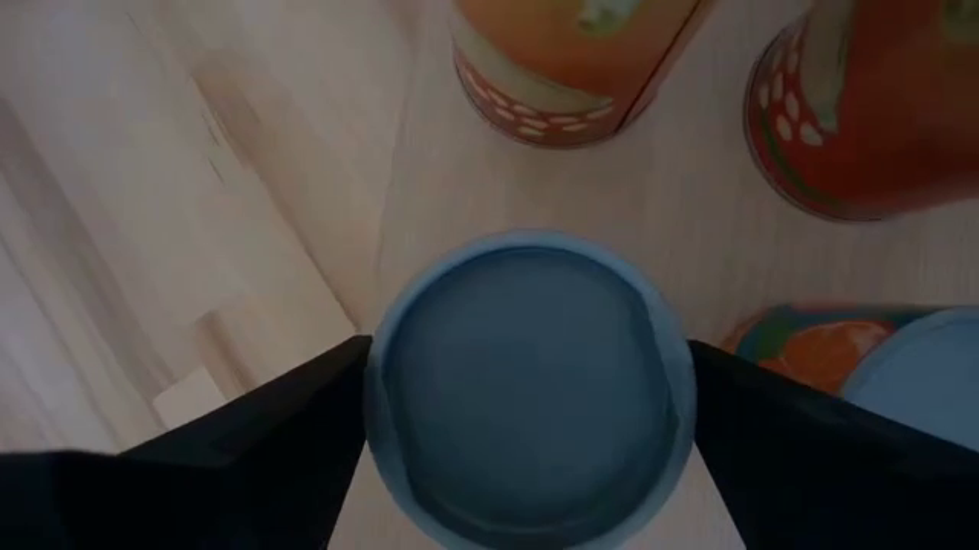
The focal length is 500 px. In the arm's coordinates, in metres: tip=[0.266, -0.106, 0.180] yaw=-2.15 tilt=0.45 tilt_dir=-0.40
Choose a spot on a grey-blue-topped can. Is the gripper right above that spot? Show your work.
Grey-blue-topped can: at (526, 388)
Where the gripper would land: (538, 366)
Error right in the picture ≈ -0.002 m
Error up in the picture ≈ -0.004 m
Picture right, in the arm's axes = (cos(yaw), sin(yaw)) = (cos(-2.15), sin(-2.15)) = (-0.547, -0.837)
Picture up, in the arm's axes = (-sin(yaw), cos(yaw)) = (0.837, -0.547)
Move = error right × picture right + error up × picture up = -0.002 × (-0.547, -0.837) + (-0.004) × (0.837, -0.547) = (-0.002, 0.004) m
Target = tip + move = (0.266, -0.106) + (-0.002, 0.004) = (0.264, -0.102) m
Distance to move = √((-0.002)² + 0.004²) = 0.004 m
Lined up (within 0.02 m)? 0.004 < 0.02, so yes
